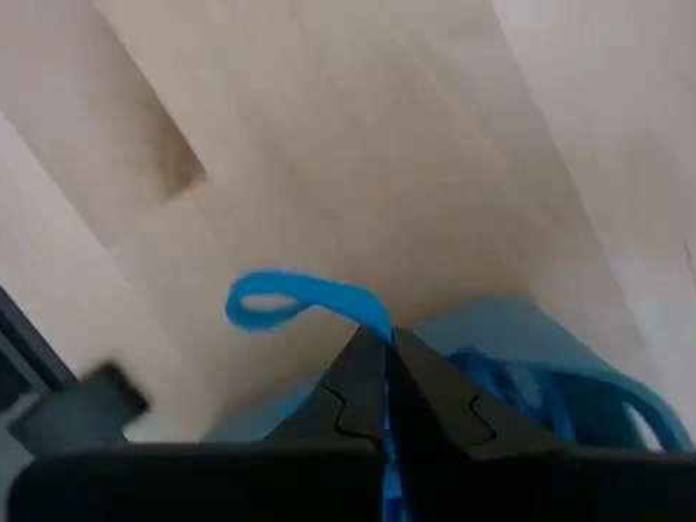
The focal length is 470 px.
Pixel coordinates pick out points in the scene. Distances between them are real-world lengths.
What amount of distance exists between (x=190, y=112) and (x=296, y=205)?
42mm

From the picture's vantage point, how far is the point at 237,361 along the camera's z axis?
0.17 meters

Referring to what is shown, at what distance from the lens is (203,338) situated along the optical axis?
16.6 cm

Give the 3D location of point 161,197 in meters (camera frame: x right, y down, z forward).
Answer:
(-0.060, -0.020, 0.151)

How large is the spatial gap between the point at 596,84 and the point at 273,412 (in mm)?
143

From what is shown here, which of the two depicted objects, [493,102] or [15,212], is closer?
[493,102]

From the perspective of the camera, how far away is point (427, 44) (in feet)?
0.42

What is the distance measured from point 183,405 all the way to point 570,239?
147 millimetres

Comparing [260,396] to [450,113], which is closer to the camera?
[450,113]

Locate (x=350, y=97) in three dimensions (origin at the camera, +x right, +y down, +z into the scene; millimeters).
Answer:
(1, -47, 136)

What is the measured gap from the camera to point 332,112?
0.451ft

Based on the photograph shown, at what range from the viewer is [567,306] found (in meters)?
0.15

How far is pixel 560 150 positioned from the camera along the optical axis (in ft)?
0.44

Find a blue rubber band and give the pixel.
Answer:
(300,302)

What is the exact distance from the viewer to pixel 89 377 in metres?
0.17

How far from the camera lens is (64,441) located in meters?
0.18

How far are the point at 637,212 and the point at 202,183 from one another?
0.13m

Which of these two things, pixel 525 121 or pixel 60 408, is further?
pixel 60 408
